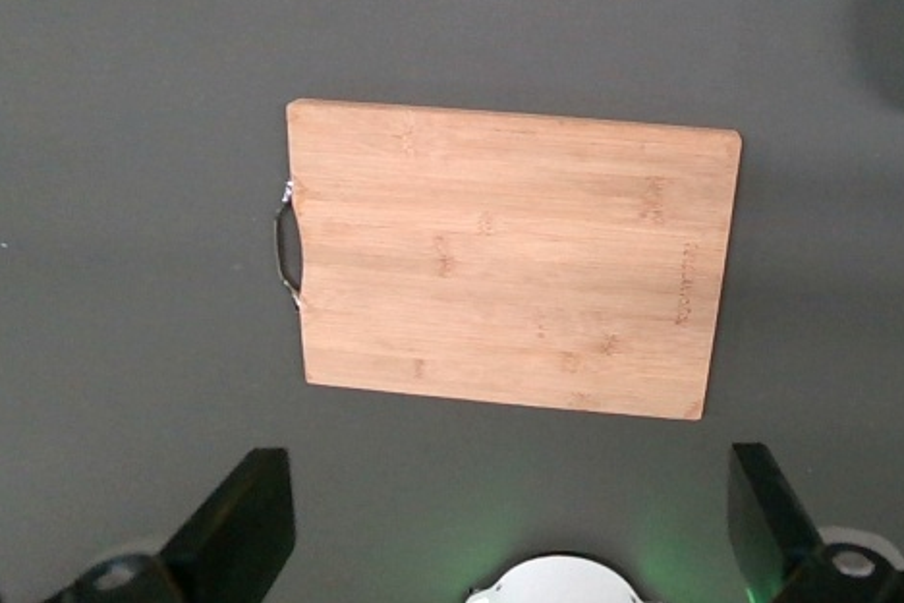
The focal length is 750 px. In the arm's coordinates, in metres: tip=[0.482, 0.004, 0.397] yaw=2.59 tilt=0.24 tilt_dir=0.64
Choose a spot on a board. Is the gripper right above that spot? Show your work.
Board: at (518, 259)
Spot straight below the gripper: (593, 132)
Offset right in the picture ≈ -0.058 m
Offset up in the picture ≈ -0.098 m
Picture right, in the arm's axes = (cos(yaw), sin(yaw)) = (cos(2.59), sin(2.59)) = (-0.852, 0.524)
Picture up, in the arm's axes = (-sin(yaw), cos(yaw)) = (-0.524, -0.852)
Move = offset right · picture right + offset up · picture up = -0.058 · (-0.852, 0.524) + (-0.098) · (-0.524, -0.852) = (0.101, 0.053) m
New position = tip + move = (0.482, 0.004) + (0.101, 0.053) = (0.583, 0.057) m
Distance to move = √(0.101² + 0.053²) = 0.114 m
Lined up (within 0.02 m)? 0.114 ≥ 0.02, so no
